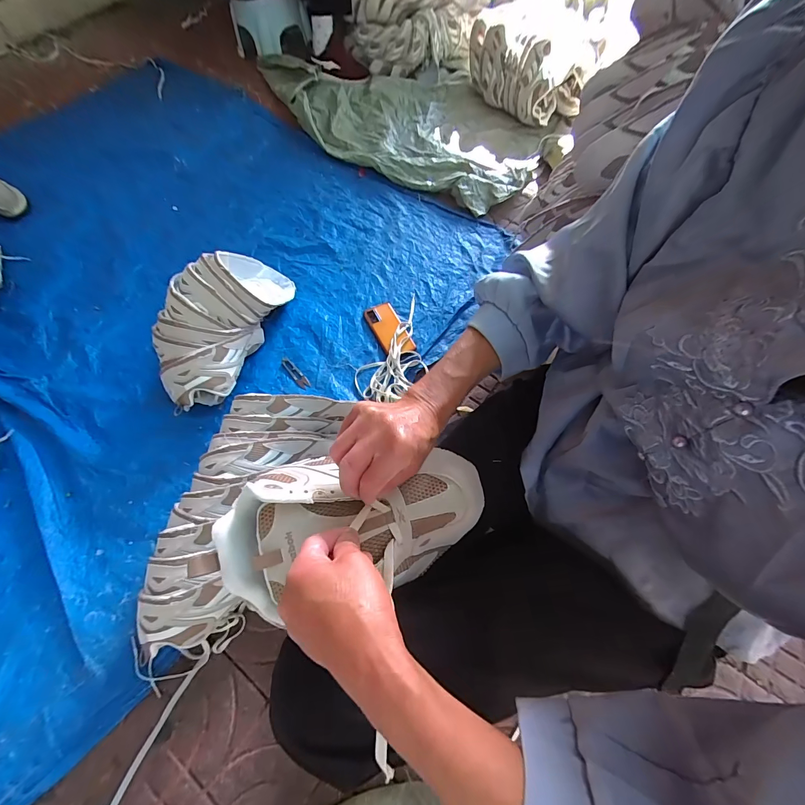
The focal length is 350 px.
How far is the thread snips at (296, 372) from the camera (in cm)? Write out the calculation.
Opposite edges: (281, 359), (308, 388)
True span across the line of sight ≈ 9.4 cm
Span in the image = √((308 - 281)² + (388 - 359)²) = 40 px
Depth = focal length × true span / span in the image = 350 × 9.4 / 40 = 82.2 cm
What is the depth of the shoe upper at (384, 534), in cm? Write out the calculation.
Opposite edges: (219, 570), (481, 482)
True span across the line of sight ≈ 25.4 cm
Span in the image = √((481 - 219)² + (570 - 482)²) = 276 px
Depth = focal length × true span / span in the image = 350 × 25.4 / 276 = 32.2 cm
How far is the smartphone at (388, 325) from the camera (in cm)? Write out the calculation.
Opposite edges: (376, 305), (403, 352)
True span across the line of sight ≈ 13.8 cm
Span in the image = √((403 - 376)² + (352 - 305)²) = 54 px
Depth = focal length × true span / span in the image = 350 × 13.8 / 54 = 89.4 cm
